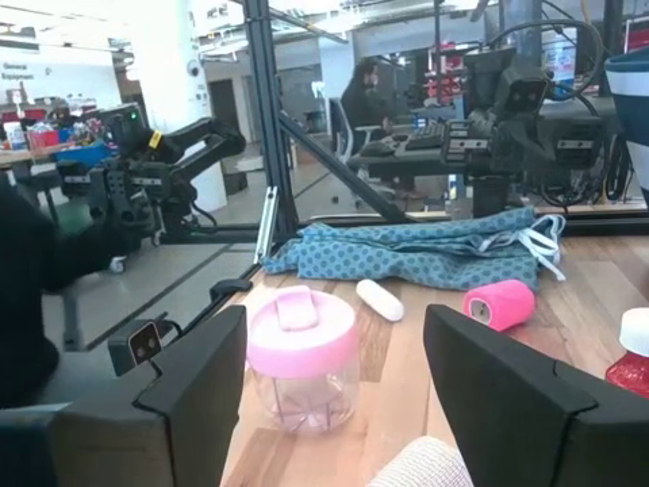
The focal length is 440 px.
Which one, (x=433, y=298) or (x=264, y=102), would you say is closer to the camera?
(x=433, y=298)

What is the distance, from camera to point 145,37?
135.84 inches

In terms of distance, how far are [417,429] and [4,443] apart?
34.0cm

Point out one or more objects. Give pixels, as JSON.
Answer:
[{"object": "gauze roll", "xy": [422, 466]}]

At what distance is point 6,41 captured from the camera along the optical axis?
12.974 ft

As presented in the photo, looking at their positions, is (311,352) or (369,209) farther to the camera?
(369,209)

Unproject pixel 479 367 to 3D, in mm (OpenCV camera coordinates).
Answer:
(28, 23, 82)

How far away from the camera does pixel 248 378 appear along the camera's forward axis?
0.41m

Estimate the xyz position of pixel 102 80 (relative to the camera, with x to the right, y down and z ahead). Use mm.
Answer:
(-2373, -1736, 4520)

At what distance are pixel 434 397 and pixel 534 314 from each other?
0.18 meters

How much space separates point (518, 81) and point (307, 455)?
0.47 m

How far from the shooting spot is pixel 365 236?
0.66 metres

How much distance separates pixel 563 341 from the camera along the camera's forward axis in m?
0.43

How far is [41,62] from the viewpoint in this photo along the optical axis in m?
4.16

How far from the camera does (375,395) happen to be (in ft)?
1.23

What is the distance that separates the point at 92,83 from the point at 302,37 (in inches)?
90.19

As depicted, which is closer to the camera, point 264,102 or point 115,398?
point 115,398

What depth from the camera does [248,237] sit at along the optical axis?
2.738 ft
